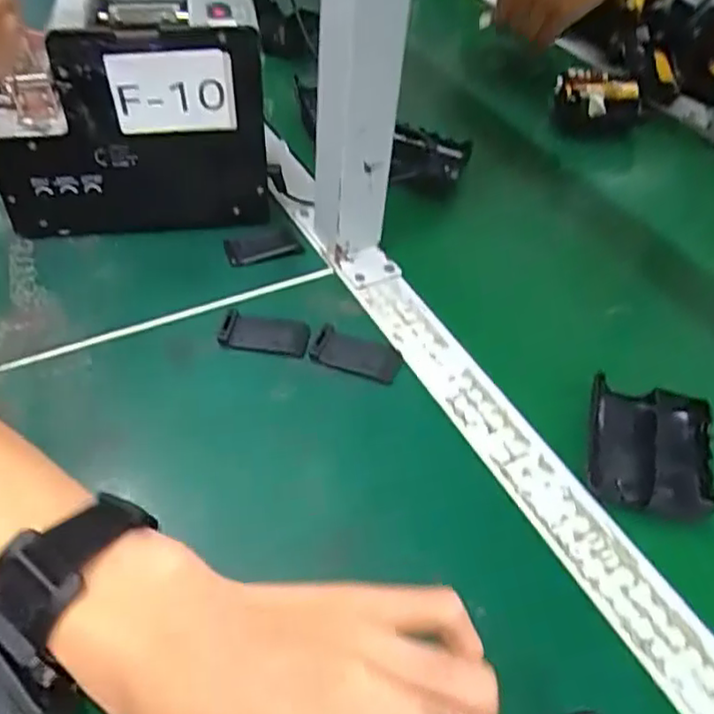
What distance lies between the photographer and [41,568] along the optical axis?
0.24m

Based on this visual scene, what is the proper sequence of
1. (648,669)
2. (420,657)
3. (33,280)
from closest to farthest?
1. (420,657)
2. (648,669)
3. (33,280)

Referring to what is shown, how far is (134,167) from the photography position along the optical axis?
457mm

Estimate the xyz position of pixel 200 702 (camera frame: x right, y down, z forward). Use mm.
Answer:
(-50, 110, 212)

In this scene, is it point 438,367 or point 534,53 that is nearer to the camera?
point 438,367

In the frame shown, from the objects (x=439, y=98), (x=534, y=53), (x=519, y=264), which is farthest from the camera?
(x=439, y=98)

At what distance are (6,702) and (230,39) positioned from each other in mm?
379

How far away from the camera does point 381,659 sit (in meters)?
0.22

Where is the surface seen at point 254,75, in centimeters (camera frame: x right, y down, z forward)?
(-7.3, -20.0, 47.6)

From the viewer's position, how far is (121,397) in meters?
0.40

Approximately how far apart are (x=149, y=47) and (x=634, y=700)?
0.43 meters

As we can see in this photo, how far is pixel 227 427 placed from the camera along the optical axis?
0.40 m

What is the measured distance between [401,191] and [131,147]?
0.23 metres

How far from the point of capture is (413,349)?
0.44 m

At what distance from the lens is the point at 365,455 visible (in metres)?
0.39

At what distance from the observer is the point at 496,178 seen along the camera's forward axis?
0.59 meters

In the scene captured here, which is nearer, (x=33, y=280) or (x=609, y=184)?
(x=33, y=280)

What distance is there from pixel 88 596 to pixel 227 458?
0.16m

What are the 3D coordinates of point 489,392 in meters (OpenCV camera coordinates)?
(0.083, 0.022, 0.417)

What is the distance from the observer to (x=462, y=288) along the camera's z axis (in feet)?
2.07

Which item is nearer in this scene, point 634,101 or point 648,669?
point 648,669

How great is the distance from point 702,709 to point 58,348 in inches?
15.40

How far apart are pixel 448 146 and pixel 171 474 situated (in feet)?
1.19
